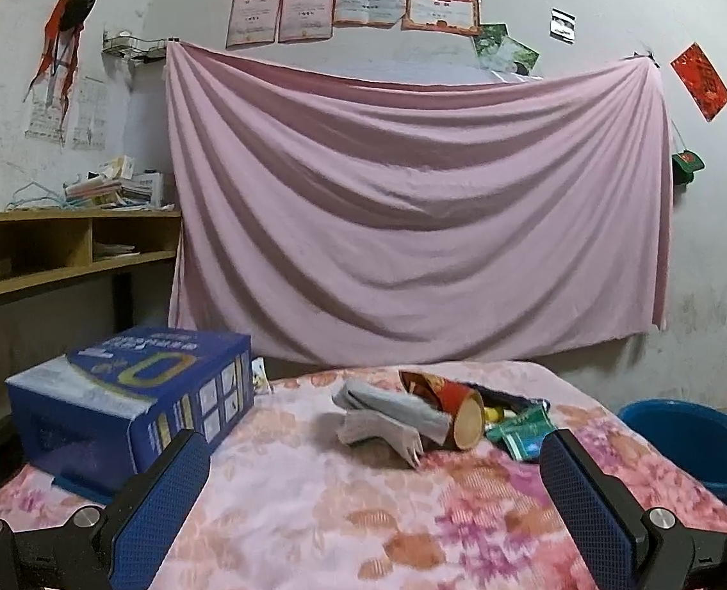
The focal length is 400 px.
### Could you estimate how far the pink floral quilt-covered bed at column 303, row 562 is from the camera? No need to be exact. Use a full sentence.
The pink floral quilt-covered bed at column 303, row 562 is at a depth of 18 centimetres.

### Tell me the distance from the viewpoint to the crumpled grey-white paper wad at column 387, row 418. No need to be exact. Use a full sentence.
The distance from the camera to the crumpled grey-white paper wad at column 387, row 418 is 29 centimetres.

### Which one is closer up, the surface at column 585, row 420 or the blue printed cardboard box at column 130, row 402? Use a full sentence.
When the surface at column 585, row 420 and the blue printed cardboard box at column 130, row 402 are compared by distance to the camera, the closer is the blue printed cardboard box at column 130, row 402.

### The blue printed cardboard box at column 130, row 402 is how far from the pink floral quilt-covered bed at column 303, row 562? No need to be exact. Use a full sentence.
From the pink floral quilt-covered bed at column 303, row 562 to the blue printed cardboard box at column 130, row 402 it is 14 centimetres.

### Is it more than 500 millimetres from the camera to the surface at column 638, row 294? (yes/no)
yes

